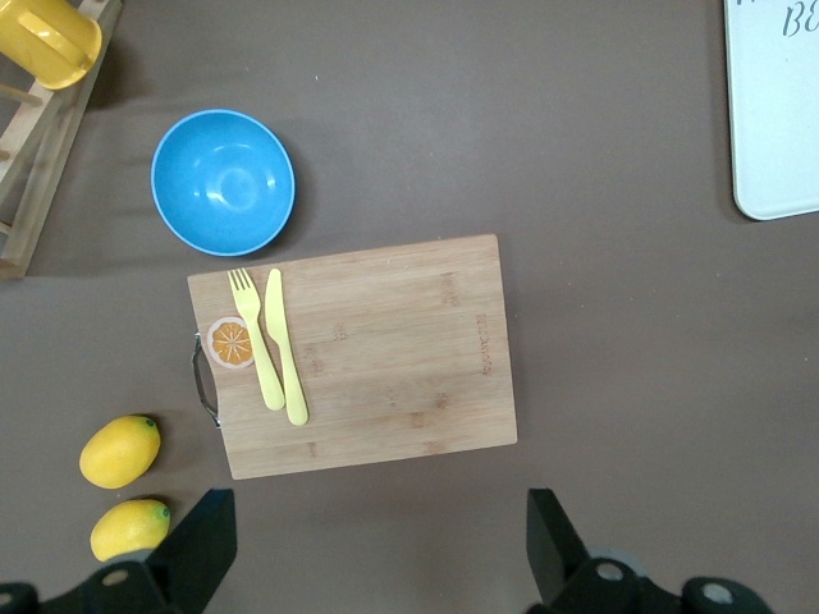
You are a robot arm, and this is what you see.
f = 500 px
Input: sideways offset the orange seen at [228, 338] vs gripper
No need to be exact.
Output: left by 19 cm
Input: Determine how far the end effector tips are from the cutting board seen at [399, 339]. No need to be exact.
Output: 37 cm
